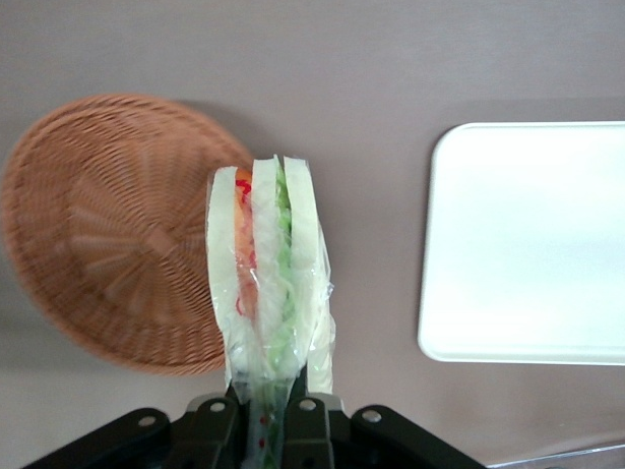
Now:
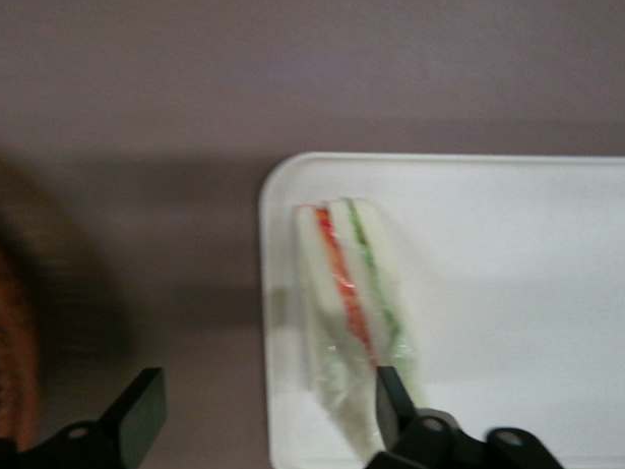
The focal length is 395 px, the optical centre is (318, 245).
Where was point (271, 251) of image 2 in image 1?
[440, 190]
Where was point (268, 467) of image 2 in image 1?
[417, 346]
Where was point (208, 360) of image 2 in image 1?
[385, 267]
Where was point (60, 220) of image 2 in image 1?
hidden
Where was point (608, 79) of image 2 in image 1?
out of view
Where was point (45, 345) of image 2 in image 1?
hidden
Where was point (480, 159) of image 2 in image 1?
[590, 124]
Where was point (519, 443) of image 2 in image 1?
on the gripper
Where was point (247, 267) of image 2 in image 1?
[420, 201]
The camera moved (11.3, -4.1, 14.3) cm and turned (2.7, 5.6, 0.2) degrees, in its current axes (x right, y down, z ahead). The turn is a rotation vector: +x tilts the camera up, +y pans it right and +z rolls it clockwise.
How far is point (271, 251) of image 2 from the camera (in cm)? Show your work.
Match in image 1: (440, 190)
Lens distortion: small
With the camera's turn undone = (440, 190) rotated by (-2.7, -5.6, -0.2) degrees = (398, 210)
Parallax in x = 398 - 271 = 127 px
Pixels from centre = 398 - 318 = 80 px
Depth = (focal length * move right - pixels from centre * move ahead) / parallax = (395 * 11.3 - 80 * 14.3) / 127 = (4463.5 - 1144) / 127 = 3319.5 / 127 = 26.1 cm
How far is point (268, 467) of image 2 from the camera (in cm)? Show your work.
Match in image 1: (417, 346)
Lens distortion: small
With the camera's turn undone = (417, 346) rotated by (-2.7, -5.6, -0.2) degrees = (378, 364)
Parallax in x = 378 - 268 = 110 px
Pixels from centre = 378 - 318 = 60 px
Depth = (focal length * move right - pixels from centre * move ahead) / parallax = (395 * 11.3 - 60 * 14.3) / 110 = (4463.5 - 858) / 110 = 3605.5 / 110 = 32.8 cm
